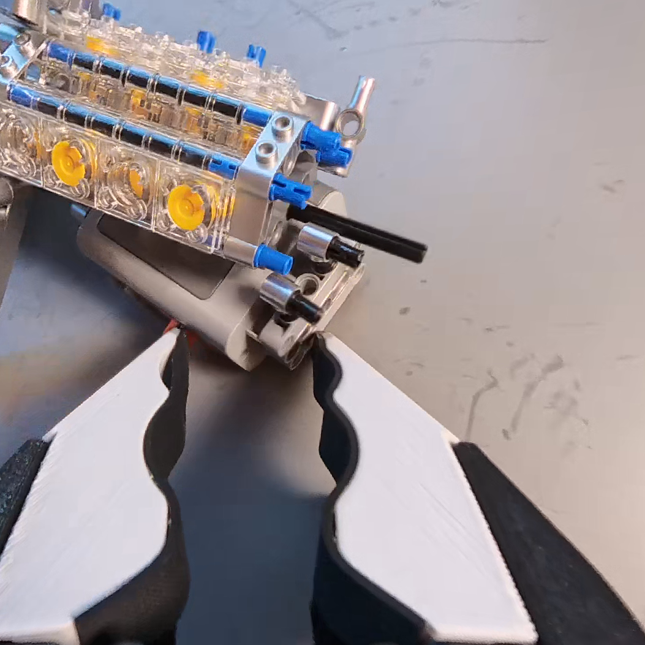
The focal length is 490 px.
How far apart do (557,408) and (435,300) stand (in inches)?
1.81

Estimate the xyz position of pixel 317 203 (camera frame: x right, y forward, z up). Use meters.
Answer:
(-0.002, 0.140, 0.031)

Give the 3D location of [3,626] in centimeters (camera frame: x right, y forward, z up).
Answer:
(-4.0, 5.3, -3.9)

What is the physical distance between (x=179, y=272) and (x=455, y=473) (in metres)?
0.093

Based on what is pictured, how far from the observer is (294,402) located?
0.511 feet

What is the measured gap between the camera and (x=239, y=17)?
20.8 cm

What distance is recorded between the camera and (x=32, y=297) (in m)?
0.183

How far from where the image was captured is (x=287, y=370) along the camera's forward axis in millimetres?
159

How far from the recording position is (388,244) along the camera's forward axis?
130mm

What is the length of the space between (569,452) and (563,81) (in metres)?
0.116

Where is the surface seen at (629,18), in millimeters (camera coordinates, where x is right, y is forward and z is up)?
(92, 181, 91)

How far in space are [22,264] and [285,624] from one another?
16.6cm

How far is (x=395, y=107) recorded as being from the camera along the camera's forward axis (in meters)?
0.185

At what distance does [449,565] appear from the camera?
2.76 inches

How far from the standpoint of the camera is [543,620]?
0.210 feet

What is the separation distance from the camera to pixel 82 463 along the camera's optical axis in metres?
0.081
